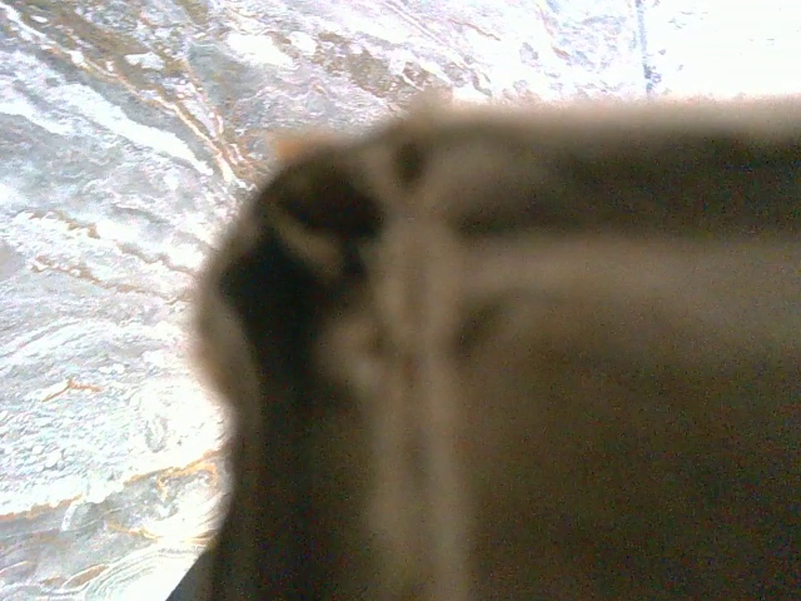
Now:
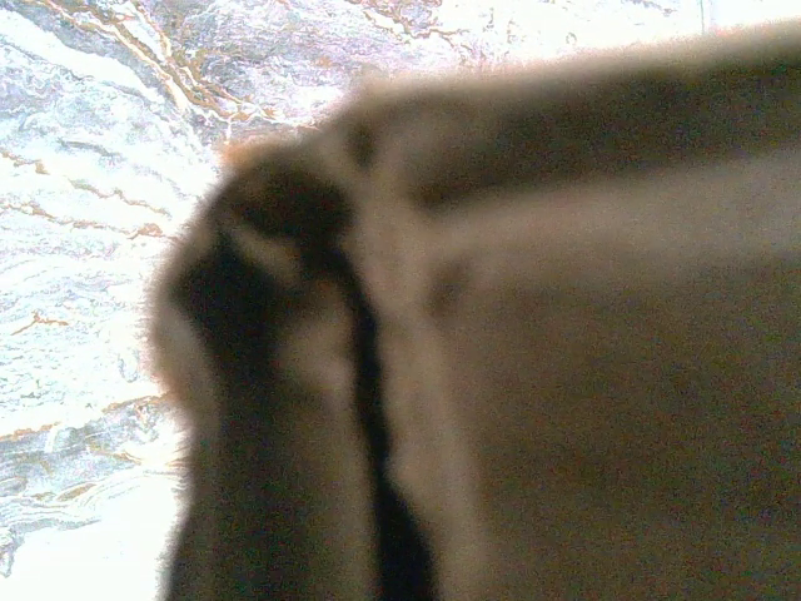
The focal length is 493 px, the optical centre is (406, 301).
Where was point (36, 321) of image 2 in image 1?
[70, 386]
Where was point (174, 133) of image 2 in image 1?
[219, 203]
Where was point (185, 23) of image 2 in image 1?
[237, 105]
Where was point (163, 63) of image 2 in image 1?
[215, 139]
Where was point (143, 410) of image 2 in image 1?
[165, 482]
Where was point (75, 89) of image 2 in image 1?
[133, 159]
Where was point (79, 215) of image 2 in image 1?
[123, 280]
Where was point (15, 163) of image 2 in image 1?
[70, 226]
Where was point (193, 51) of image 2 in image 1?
[242, 130]
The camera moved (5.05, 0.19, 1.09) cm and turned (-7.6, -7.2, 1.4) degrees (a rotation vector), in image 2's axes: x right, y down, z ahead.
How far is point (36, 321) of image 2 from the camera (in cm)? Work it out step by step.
Same point in image 1: (70, 386)
Lens distortion: small
Without the rotation = (70, 386) rotated by (7.6, 7.2, -1.4) degrees = (159, 323)
Shift in x = 159 − 36 = 123 px
Pixels from centre = 159 − 406 = -247 px
Depth = (focal length × move right − pixels from centre × move ahead) / shift = (493 × 5.05 − (-247) × 1.09) / 123 = (2489.65 − (-269.23)) / 123 = 2758.88 / 123 = 22.4 cm
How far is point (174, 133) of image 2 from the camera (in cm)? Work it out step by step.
Same point in image 1: (219, 203)
Lens distortion: small
Without the rotation = (219, 203) rotated by (7.6, 7.2, -1.4) degrees = (279, 142)
Shift in x = 279 − 174 = 105 px
Pixels from centre = 279 − 406 = -127 px
Depth = (focal length × move right − pixels from centre × move ahead) / shift = (493 × 5.05 − (-127) × 1.09) / 105 = (2489.65 − (-138.43)) / 105 = 2628.08 / 105 = 25.0 cm
